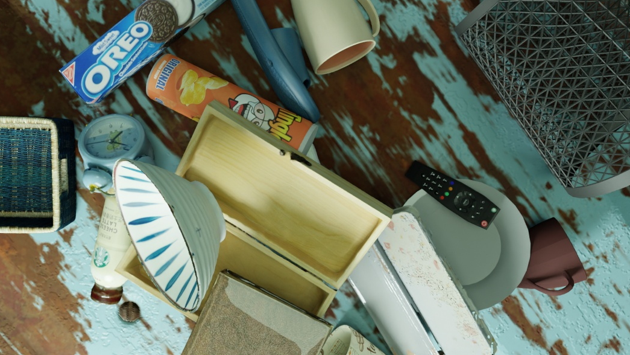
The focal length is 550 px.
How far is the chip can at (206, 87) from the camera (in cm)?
69.0
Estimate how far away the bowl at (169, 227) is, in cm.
59.6
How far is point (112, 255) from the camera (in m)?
0.702
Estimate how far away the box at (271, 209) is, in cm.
67.6
